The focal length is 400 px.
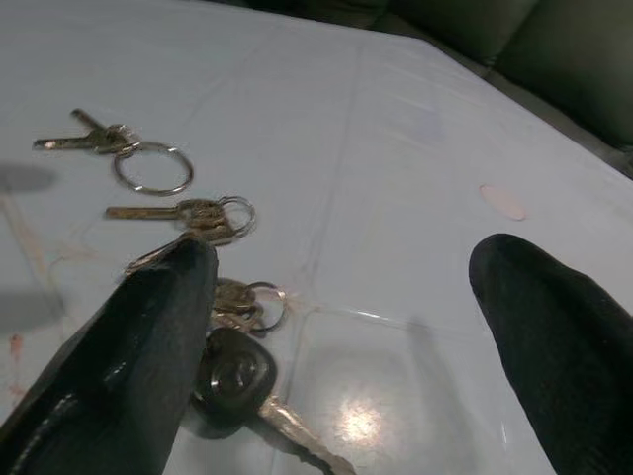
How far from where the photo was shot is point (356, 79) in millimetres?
456

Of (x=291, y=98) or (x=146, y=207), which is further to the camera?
(x=291, y=98)

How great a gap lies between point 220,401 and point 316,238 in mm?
113

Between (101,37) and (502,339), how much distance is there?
1.128 feet

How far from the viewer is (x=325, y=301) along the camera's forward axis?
7.99 inches

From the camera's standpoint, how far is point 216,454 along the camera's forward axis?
5.32 inches

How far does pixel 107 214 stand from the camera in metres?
0.19

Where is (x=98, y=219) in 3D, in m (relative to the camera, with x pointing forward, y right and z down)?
(0.187, -0.100, -0.007)

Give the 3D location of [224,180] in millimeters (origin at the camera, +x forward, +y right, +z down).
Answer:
(239, -53, -31)

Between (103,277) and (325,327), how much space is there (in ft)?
0.33

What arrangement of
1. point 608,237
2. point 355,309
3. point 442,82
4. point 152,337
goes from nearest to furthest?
1. point 152,337
2. point 355,309
3. point 608,237
4. point 442,82

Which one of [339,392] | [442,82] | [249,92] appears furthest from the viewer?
[442,82]

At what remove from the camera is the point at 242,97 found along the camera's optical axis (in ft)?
1.06

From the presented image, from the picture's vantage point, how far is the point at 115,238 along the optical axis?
0.598 feet

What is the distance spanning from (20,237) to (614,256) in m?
0.46

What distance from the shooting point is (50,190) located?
0.19 meters

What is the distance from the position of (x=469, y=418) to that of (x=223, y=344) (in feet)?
0.39

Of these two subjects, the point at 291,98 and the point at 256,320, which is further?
the point at 291,98

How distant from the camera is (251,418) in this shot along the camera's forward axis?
0.478 feet

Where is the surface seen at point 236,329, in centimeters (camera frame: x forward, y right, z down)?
(16.9, -3.2, 4.0)

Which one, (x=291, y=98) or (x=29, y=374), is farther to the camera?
(x=291, y=98)

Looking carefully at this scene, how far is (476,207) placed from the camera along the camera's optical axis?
343 mm

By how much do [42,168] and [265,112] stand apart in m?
0.17
